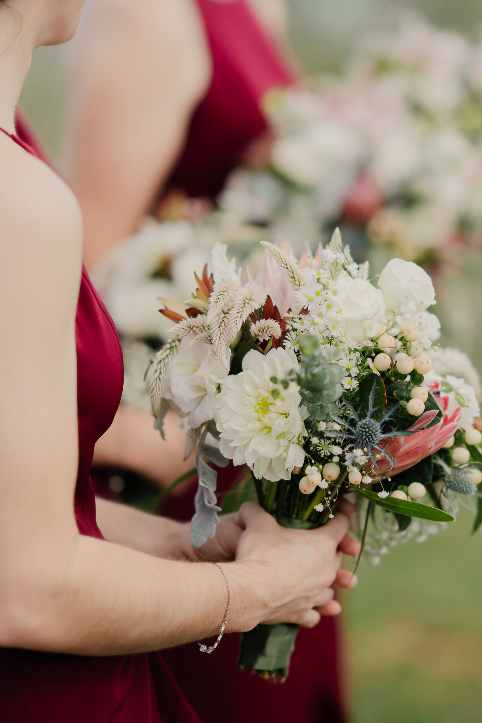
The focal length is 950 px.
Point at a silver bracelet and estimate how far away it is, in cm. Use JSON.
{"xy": [224, 622], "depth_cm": 73.0}
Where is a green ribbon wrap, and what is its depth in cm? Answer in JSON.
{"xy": [271, 638], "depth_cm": 84.0}
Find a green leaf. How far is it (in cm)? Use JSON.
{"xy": [407, 507], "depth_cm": 74.7}
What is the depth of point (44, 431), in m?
0.612
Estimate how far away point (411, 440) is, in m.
0.736
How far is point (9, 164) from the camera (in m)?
0.626
